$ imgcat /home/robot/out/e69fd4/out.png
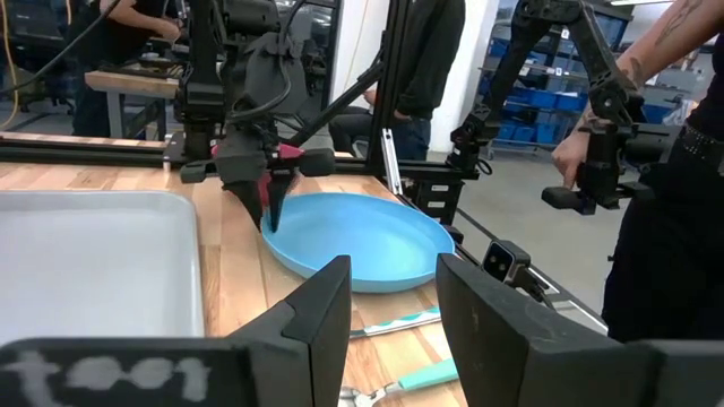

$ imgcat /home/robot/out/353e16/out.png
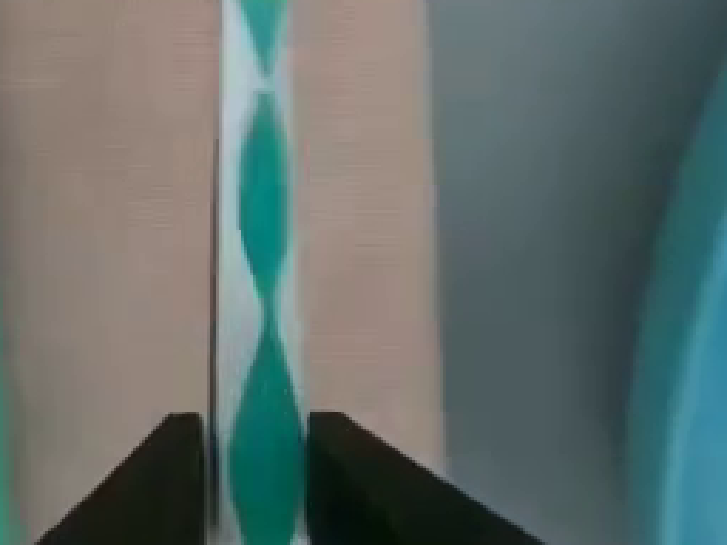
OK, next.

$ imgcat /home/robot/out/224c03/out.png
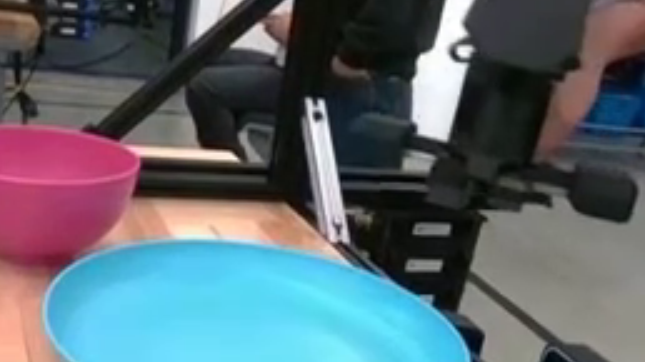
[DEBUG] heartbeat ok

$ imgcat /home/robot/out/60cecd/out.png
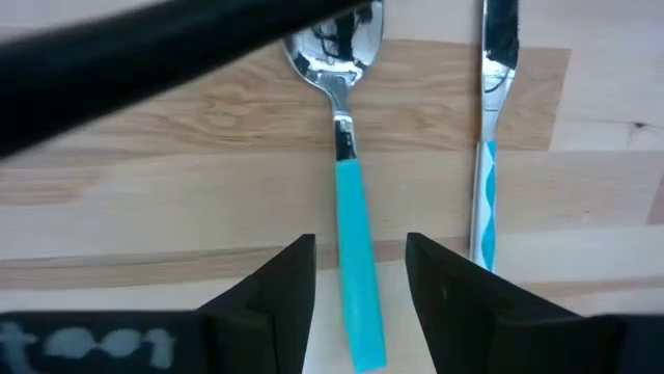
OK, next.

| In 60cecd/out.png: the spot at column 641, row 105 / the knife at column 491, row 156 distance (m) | 0.083 |
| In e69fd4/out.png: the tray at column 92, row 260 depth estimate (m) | 0.385 |
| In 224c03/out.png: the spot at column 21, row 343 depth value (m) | 0.460 |
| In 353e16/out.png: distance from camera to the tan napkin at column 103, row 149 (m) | 0.118 |
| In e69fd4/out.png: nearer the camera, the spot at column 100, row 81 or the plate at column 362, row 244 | plate at column 362, row 244 |
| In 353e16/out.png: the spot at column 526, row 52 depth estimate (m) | 0.138 |
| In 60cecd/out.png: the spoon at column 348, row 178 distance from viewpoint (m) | 0.152 |
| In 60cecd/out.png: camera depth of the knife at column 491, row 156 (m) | 0.161 |
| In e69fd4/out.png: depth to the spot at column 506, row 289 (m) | 0.080 |
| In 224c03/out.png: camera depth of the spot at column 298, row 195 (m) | 0.828 |
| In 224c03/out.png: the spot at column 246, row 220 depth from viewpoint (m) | 0.762 |
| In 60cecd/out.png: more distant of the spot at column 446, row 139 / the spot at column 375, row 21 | spot at column 446, row 139 |
